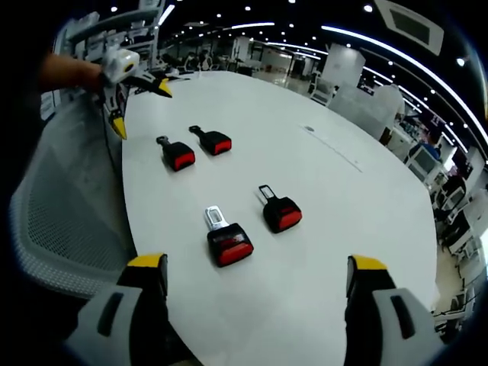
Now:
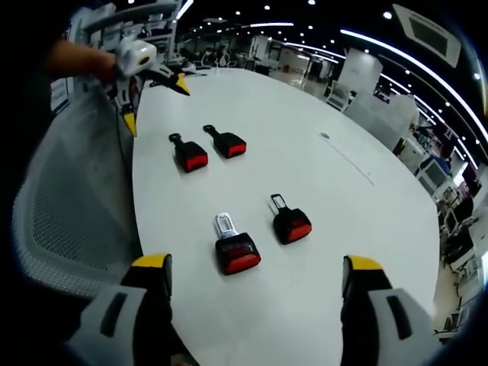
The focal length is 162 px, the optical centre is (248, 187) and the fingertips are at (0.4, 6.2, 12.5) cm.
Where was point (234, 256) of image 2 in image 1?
[227, 246]
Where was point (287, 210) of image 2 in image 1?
[276, 200]
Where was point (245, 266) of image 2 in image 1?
[238, 256]
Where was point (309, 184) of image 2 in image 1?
[296, 174]
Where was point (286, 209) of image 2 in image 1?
[274, 198]
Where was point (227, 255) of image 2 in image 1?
[219, 246]
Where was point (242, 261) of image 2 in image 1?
[235, 251]
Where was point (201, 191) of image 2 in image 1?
[190, 188]
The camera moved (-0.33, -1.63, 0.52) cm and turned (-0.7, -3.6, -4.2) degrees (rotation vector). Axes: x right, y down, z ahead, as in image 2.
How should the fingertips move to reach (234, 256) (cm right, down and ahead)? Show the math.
Match in image 1: (227, 246)
Lens distortion: too large to triangulate
Depth by eye: about 18.6 cm
Right of the camera: about -1.6 cm
Down from the camera: about 8.5 cm
Offset = (right, down, depth) - fingertips = (-1.6, 8.5, 18.6) - (0.4, 6.2, 12.5) = (-2.0, 2.3, 6.1) cm
Between the fingers? no
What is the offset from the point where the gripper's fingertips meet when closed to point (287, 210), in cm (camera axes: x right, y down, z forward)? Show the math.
Match in image 1: (276, 200)
Lens distortion: small
Without the rotation = (276, 200) rotated by (0.7, 3.6, 4.2) degrees = (286, 201)
Parallax in y = 201 - 210 = -9 px, too small to triangulate
Depth by eye: about 25.1 cm
Right of the camera: about 6.3 cm
Down from the camera: about 3.8 cm
Offset = (right, down, depth) - fingertips = (6.3, 3.8, 25.1) - (0.4, 6.2, 12.5) = (5.9, -2.4, 12.6) cm
Between the fingers? no
